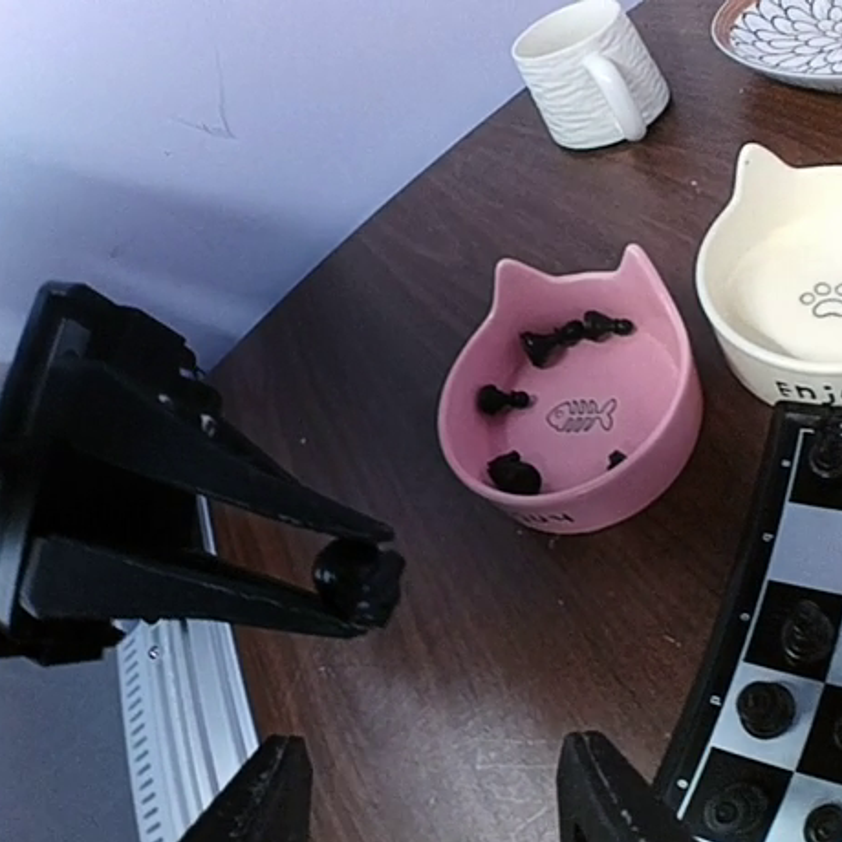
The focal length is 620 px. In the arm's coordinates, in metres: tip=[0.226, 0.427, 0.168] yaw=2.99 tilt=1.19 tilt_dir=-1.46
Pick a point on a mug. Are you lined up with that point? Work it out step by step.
Mug: at (588, 68)
Going straight down, the gripper lands at: (654, 804)
Error right in the image ≈ 0.085 m (measured parallel to the ground, though from here the point appears left of the landing spot)
Error up in the image ≈ 0.395 m
Image right, in the arm's axes = (cos(yaw), sin(yaw)) = (cos(2.99), sin(2.99)) = (-0.989, 0.151)
Image up, in the arm's axes = (-sin(yaw), cos(yaw)) = (-0.151, -0.989)
Move = error right × image right + error up × image up = 0.085 × (-0.989, 0.151) + 0.395 × (-0.151, -0.989) = (-0.144, -0.378) m
New position = tip + move = (0.226, 0.427) + (-0.144, -0.378) = (0.082, 0.049) m
Distance to move = √((-0.144)² + (-0.378)²) = 0.404 m
Lined up (within 0.02 m)? 0.404 ≥ 0.02, so no
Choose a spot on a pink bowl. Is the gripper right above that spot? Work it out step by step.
Pink bowl: at (621, 394)
Going straight down, the gripper lands at: (654, 804)
Error right in the image ≈ 0.020 m (measured parallel to the ground, though from here the point appears left of the landing spot)
Error up in the image ≈ 0.183 m
Image right, in the arm's axes = (cos(yaw), sin(yaw)) = (cos(2.99), sin(2.99)) = (-0.989, 0.151)
Image up, in the arm's axes = (-sin(yaw), cos(yaw)) = (-0.151, -0.989)
Move = error right × image right + error up × image up = 0.020 × (-0.989, 0.151) + 0.183 × (-0.151, -0.989) = (-0.047, -0.178) m
New position = tip + move = (0.226, 0.427) + (-0.047, -0.178) = (0.179, 0.249) m
Distance to move = √((-0.047)² + (-0.178)²) = 0.184 m
Lined up (within 0.02 m)? 0.184 ≥ 0.02, so no
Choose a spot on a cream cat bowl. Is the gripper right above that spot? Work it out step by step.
Cream cat bowl: at (831, 266)
Going straight down, the gripper lands at: (654, 804)
Error right in the image ≈ 0.144 m
Error up in the image ≈ 0.204 m
Image right, in the arm's axes = (cos(yaw), sin(yaw)) = (cos(2.99), sin(2.99)) = (-0.989, 0.151)
Image up, in the arm's axes = (-sin(yaw), cos(yaw)) = (-0.151, -0.989)
Move = error right × image right + error up × image up = 0.144 × (-0.989, 0.151) + 0.204 × (-0.151, -0.989) = (-0.173, -0.180) m
New position = tip + move = (0.226, 0.427) + (-0.173, -0.180) = (0.053, 0.247) m
Distance to move = √((-0.173)² + (-0.180)²) = 0.250 m
Lined up (within 0.02 m)? 0.250 ≥ 0.02, so no
